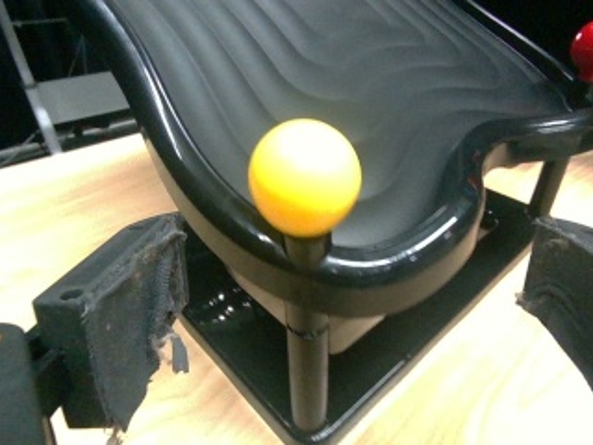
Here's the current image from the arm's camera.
The distance from the camera to the point at (223, 269) exceeds that to the yellow knob at (304, 177) by 0.174 m.
